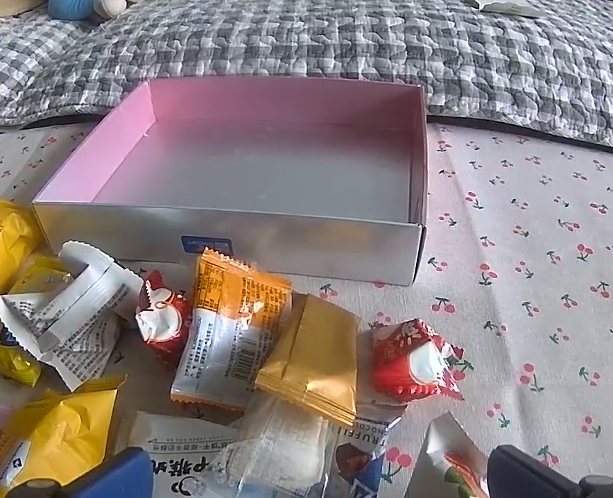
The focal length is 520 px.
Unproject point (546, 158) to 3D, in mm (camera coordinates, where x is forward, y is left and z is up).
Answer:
(427, -214, 88)

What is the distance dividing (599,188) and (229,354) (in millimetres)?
343

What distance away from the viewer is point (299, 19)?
1.679ft

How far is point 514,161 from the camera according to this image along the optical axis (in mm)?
419

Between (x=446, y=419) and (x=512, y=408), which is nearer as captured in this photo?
(x=446, y=419)

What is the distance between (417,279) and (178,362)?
0.152 m

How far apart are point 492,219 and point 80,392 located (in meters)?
0.290

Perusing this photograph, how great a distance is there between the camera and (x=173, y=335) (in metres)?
0.239

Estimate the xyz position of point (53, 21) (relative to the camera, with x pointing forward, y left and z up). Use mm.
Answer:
(672, 383, 364)

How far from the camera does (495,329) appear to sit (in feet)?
0.917

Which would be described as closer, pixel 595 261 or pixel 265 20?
pixel 595 261

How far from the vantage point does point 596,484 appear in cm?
7.8

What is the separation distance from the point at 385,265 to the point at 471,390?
8.9cm

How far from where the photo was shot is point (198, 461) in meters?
0.206

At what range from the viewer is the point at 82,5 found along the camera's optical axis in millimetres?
673

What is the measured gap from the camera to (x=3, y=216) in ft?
1.049

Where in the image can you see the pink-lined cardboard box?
(220,238)

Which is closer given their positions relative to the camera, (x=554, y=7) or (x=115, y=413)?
(x=115, y=413)
